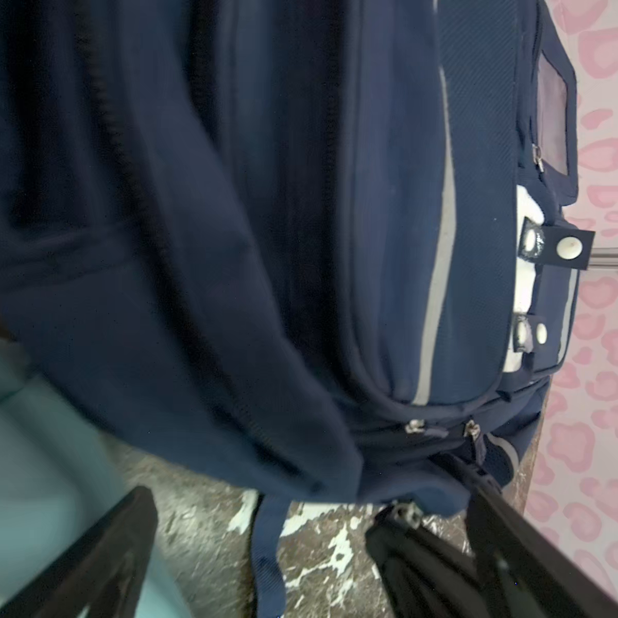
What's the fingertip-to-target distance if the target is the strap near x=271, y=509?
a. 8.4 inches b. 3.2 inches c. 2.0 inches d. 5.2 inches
d.
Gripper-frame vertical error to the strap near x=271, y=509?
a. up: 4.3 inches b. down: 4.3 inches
b.
